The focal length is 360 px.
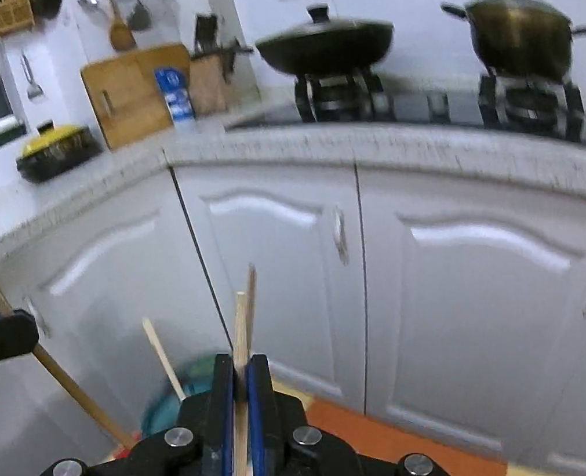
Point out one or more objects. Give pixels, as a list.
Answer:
- brown chopstick [71,385]
- pale chopstick [240,443]

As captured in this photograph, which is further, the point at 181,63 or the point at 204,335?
the point at 181,63

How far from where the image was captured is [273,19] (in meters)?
1.039

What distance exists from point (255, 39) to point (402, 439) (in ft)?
3.993

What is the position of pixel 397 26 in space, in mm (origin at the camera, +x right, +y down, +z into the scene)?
(322, -602, 867)

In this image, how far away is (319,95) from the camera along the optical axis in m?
0.758

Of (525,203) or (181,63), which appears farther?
(181,63)

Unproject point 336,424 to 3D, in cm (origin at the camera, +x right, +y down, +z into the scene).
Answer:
(5.9, 21.8, 38.3)

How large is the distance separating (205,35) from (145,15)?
0.231 metres

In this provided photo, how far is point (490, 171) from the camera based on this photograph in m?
0.414

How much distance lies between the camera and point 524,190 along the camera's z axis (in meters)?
0.414

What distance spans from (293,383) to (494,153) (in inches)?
31.97

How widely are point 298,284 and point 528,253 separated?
470mm

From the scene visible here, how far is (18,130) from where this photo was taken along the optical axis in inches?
35.18

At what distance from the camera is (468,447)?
27.05 inches

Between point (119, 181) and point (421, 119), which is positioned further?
point (119, 181)

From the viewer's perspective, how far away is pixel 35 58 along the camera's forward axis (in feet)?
2.833

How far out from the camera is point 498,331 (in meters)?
0.531
